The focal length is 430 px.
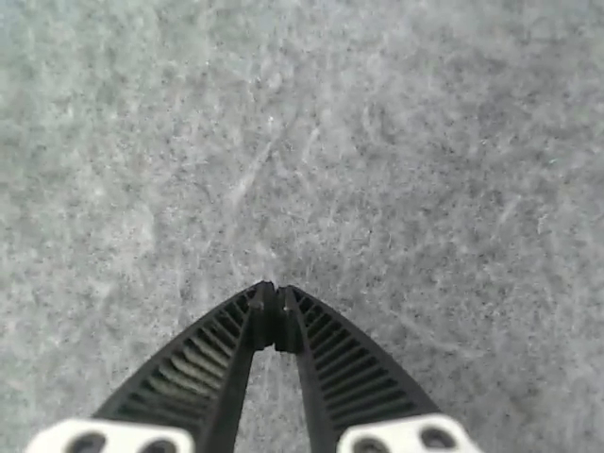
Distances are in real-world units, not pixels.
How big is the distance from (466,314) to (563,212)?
0.044 m

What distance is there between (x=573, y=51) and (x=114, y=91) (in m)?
0.153

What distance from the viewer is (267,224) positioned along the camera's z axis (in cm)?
13.9

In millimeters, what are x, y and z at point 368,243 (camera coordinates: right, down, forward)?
(23, 6, 137)

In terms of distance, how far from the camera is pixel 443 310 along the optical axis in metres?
0.134

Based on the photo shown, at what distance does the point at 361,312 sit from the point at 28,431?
0.366 ft

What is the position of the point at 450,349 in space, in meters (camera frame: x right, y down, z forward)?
(0.047, 0.039, 0.132)

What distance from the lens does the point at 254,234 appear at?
139 millimetres

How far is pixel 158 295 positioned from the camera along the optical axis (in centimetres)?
13.8

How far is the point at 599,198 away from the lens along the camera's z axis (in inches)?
5.31

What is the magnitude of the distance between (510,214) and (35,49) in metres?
0.170

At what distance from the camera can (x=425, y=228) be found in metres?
0.136

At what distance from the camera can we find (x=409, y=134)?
0.140 metres

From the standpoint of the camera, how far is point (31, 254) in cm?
14.2

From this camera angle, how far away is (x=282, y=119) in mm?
143

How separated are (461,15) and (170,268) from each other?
0.128 metres

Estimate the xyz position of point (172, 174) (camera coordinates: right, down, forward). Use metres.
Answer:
(-0.041, -0.016, 0.143)

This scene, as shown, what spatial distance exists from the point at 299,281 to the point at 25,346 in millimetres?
90
